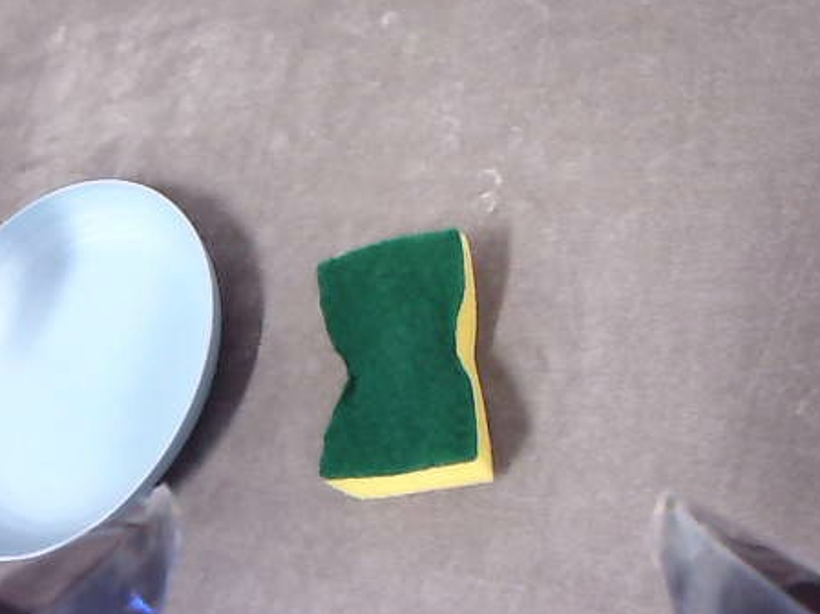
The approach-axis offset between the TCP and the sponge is 6.7 in.
